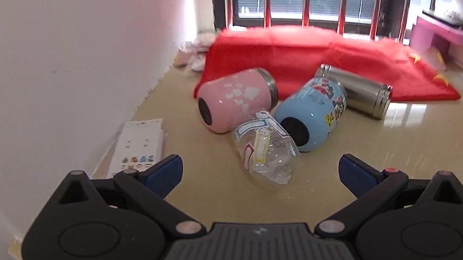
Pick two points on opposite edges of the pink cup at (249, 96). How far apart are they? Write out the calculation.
True span ≈ 13.0 cm
Edges: (199, 114), (277, 87)
Apparent span = √((277 − 199)² + (114 − 87)²) = 83 px
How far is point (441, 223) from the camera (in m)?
0.050
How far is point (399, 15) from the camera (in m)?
0.801
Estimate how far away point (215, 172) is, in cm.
31.4
